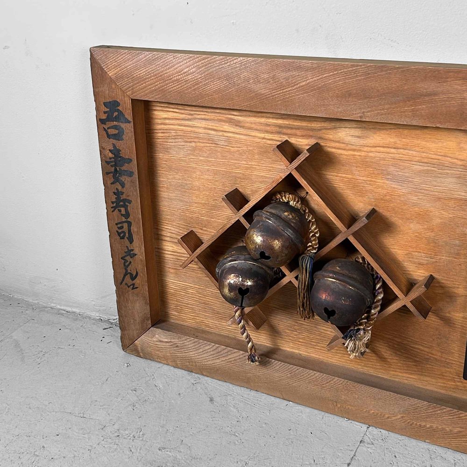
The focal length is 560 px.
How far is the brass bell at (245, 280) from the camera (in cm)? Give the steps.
Edge pixels: (220, 260), (264, 298)
True size ~ 9.1 cm
Size in the image = sqrt((264 - 220)**2 + (298 - 260)**2) = 58 px
Distance = focal length * true size / size in the image = 560 * 9.1 / 58 = 87.9 cm
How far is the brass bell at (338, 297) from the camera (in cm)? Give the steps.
Edge pixels: (342, 258), (342, 328)
True size ~ 10.1 cm
Size in the image = 328 - 258 = 70 px
Distance = focal length * true size / size in the image = 560 * 10.1 / 70 = 80.8 cm
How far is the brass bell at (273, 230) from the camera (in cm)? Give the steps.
Edge pixels: (276, 201), (276, 267)
True size ~ 9.8 cm
Size in the image = 267 - 201 = 66 px
Distance = focal length * true size / size in the image = 560 * 9.8 / 66 = 83.2 cm
